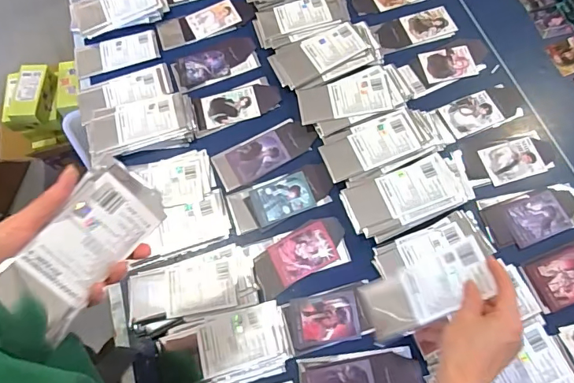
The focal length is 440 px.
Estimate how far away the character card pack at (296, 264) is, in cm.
66.6
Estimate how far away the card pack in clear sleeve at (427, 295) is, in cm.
52.8
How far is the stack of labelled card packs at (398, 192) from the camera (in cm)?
69.0
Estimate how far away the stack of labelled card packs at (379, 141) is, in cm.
73.3
